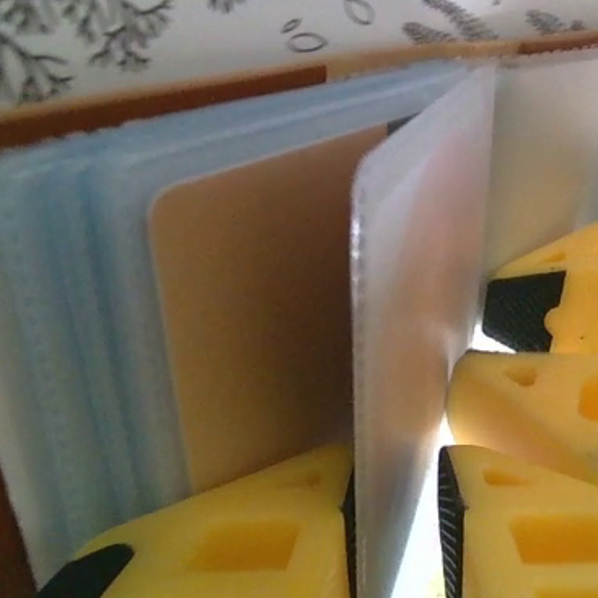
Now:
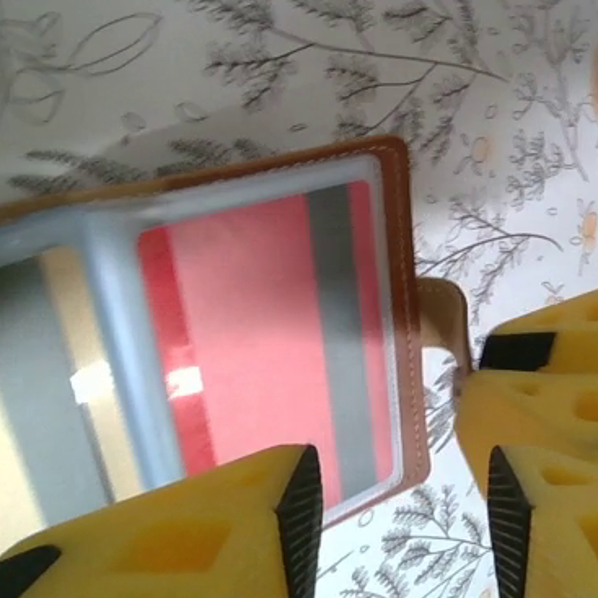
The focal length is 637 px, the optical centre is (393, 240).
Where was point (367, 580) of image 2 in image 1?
hidden
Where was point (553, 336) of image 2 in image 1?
moved
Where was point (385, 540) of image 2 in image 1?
hidden
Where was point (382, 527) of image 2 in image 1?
hidden
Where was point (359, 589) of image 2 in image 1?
hidden
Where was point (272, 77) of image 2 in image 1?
out of view
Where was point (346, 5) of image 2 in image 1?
out of view
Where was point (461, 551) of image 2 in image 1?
out of view
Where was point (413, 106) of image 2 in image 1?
out of view
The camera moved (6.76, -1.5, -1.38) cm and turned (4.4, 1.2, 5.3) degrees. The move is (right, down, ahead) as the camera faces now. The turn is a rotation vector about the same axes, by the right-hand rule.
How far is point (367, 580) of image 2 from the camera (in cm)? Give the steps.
In image 1: hidden, so can't triangulate
Depth ~ 21.8 cm
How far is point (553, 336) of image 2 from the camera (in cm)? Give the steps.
In image 1: it moved, so can't triangulate
Depth ~ 13.5 cm
